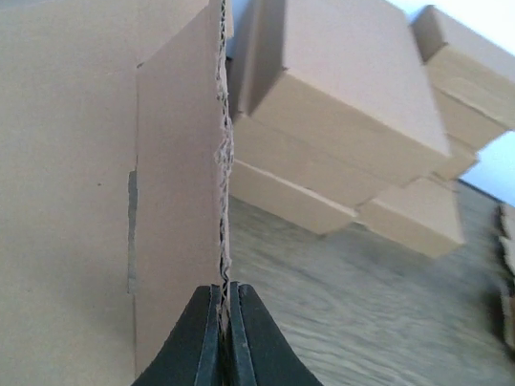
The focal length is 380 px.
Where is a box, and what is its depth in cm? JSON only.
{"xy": [336, 80], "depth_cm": 32.3}
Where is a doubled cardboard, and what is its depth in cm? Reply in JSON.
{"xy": [262, 147], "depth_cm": 37.3}
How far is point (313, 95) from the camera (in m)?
0.311
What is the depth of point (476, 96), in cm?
48.4
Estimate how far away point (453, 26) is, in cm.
48.5
